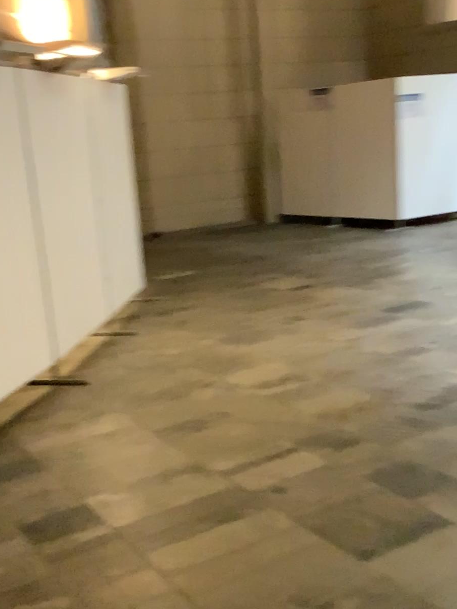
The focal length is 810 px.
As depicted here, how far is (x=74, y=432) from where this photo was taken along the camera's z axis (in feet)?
14.1

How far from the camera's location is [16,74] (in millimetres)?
4692

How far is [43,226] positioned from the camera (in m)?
5.00

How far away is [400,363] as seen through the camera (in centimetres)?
496

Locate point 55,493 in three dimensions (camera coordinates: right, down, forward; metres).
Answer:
(-0.77, 0.84, 3.59)

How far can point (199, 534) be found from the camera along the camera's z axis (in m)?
3.12

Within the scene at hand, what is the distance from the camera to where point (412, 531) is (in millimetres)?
3028

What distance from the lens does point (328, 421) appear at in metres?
4.19

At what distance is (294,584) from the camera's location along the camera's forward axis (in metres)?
2.74

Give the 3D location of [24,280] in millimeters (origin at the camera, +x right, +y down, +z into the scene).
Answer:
(-1197, -142, 4783)

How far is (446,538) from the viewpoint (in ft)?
9.71

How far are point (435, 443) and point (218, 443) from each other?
3.41ft

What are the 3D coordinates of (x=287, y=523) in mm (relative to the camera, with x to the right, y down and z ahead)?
(229, 856, 3163)
